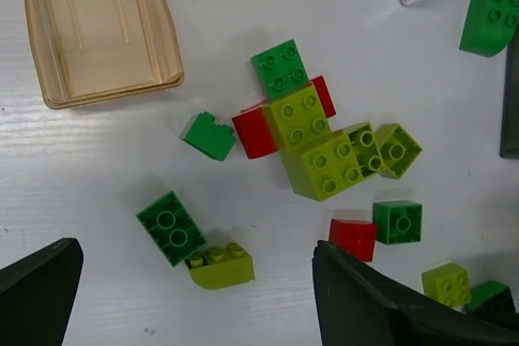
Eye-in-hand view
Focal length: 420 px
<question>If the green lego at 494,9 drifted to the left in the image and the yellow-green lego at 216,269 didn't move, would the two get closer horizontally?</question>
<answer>Yes</answer>
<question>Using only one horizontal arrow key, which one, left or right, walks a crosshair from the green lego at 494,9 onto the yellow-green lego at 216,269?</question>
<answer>Left</answer>
